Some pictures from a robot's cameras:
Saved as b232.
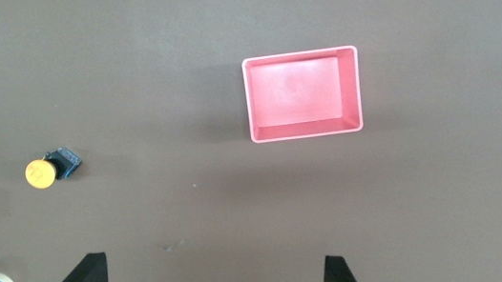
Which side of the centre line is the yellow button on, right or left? left
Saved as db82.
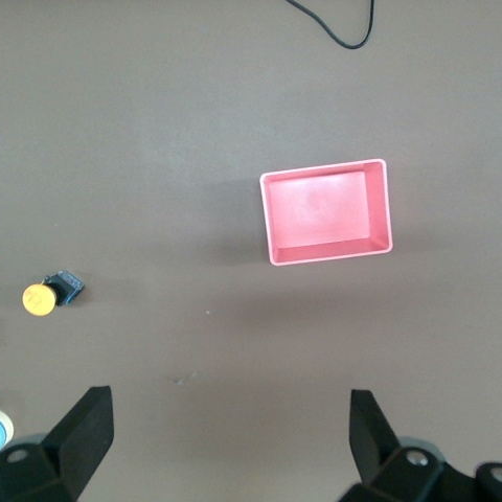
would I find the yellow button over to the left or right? left
